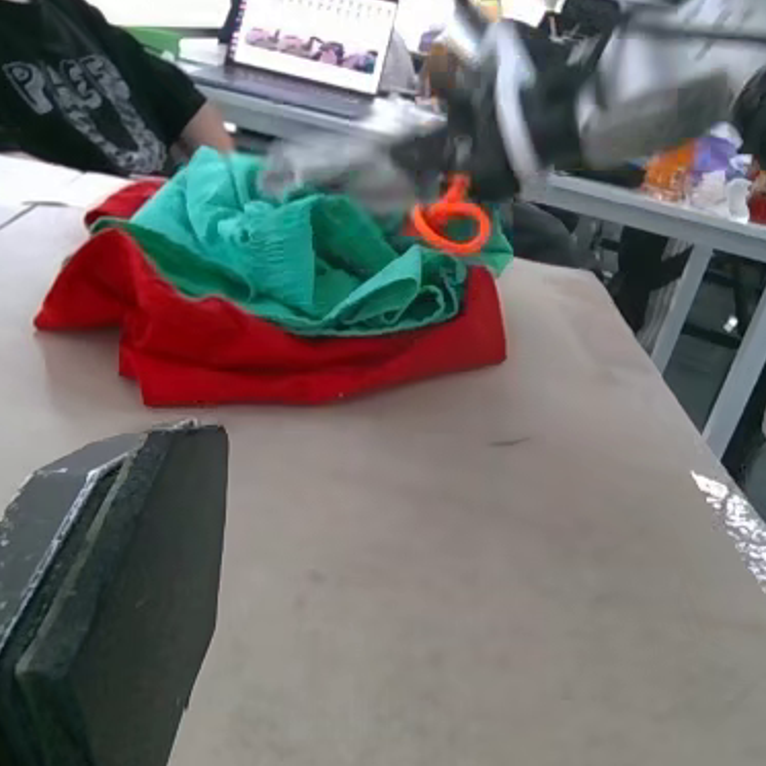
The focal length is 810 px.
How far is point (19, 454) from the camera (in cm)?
27.9
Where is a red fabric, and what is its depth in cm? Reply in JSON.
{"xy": [194, 350], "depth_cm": 33.9}
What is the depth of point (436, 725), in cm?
21.1
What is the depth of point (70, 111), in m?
0.907
